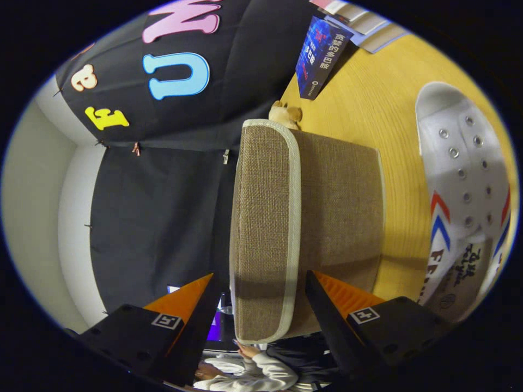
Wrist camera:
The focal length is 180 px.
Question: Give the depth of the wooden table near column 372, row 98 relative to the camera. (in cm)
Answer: approximately 19.7cm

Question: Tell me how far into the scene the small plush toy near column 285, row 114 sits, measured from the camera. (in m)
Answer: approximately 0.492m

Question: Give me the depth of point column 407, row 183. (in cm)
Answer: approximately 15.6cm

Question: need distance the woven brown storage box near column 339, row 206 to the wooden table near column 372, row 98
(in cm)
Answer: approximately 21.2cm

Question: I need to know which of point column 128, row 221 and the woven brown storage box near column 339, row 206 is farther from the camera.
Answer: point column 128, row 221

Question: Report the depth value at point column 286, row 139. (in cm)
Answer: approximately 14.9cm

